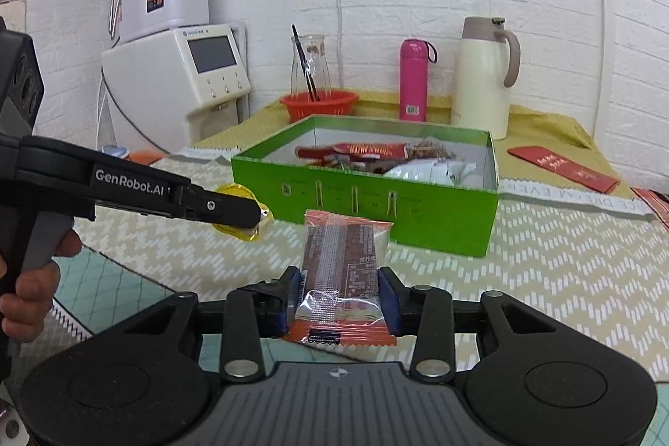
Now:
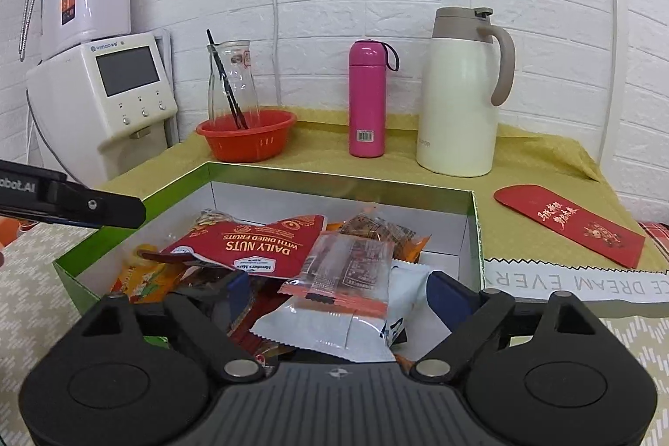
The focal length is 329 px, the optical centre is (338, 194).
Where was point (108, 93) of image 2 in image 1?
[198, 71]
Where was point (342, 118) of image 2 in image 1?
[392, 98]
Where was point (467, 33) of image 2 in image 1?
[487, 35]
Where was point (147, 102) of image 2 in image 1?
[228, 81]
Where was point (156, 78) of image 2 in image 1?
[234, 62]
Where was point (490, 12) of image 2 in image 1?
[503, 20]
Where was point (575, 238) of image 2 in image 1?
[564, 175]
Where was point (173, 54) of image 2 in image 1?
[247, 43]
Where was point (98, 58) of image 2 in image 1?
[189, 42]
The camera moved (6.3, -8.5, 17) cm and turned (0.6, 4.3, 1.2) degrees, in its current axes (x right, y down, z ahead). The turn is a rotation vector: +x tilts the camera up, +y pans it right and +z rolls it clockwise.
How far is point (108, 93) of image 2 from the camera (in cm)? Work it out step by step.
Match in image 1: (198, 71)
Lens distortion: too large to triangulate
Estimated depth ≈ 52.3 cm
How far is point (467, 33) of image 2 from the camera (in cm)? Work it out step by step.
Match in image 1: (487, 35)
Lens distortion: too large to triangulate
Estimated depth ≈ 40.4 cm
